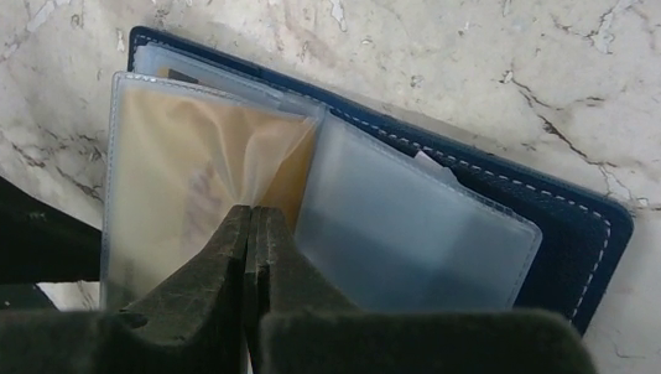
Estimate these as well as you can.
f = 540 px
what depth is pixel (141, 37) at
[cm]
approximately 18.3 cm
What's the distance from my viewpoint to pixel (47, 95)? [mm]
approximately 229 mm
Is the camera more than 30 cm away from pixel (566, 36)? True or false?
false
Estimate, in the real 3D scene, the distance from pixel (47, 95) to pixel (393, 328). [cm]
approximately 24.0 cm
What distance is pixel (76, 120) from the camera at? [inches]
approximately 8.7 in
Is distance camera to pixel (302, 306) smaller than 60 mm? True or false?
false
